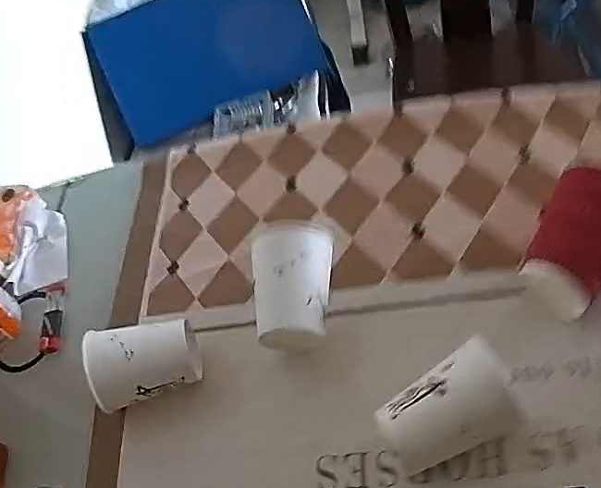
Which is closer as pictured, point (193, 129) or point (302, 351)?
point (302, 351)

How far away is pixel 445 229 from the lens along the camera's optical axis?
20.48 inches

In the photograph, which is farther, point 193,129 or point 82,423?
point 193,129

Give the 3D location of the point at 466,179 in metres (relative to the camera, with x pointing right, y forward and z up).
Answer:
(0.164, 0.549, 0.067)

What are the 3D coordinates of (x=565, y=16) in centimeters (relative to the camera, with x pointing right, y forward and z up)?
(85.9, 162.8, 78.1)

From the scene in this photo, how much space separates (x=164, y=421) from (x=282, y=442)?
0.11 m

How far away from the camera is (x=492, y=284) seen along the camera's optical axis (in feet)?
1.55

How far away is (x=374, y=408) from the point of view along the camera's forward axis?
0.43 metres

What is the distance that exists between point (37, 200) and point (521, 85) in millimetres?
977

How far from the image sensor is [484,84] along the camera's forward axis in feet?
3.80

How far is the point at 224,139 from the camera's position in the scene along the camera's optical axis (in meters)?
0.68

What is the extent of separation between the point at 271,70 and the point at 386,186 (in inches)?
27.54

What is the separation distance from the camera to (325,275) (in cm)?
47.8

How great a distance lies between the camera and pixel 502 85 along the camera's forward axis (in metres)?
1.15

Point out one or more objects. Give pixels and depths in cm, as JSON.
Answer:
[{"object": "red cup", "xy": [582, 238], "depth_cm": 40.1}, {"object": "tipped white cup", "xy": [447, 407], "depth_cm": 35.8}]

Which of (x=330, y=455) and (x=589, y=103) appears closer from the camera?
(x=330, y=455)

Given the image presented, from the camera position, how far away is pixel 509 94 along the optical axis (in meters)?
0.61

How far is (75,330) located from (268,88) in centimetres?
77.3
